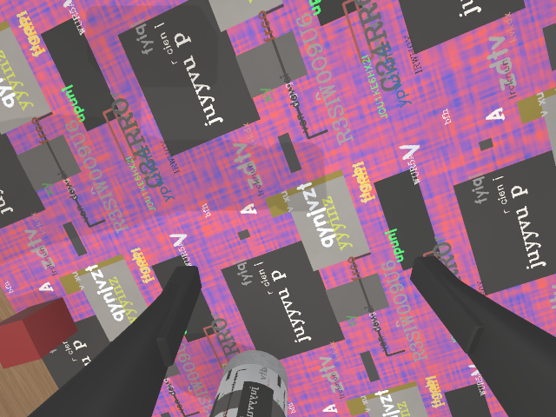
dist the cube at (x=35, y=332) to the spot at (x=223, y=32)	0.255 m
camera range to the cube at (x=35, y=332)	0.183 m
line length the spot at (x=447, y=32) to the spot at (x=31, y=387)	2.056 m
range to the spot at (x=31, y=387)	1.282 m
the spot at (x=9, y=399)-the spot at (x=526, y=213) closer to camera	The spot at (x=526, y=213)
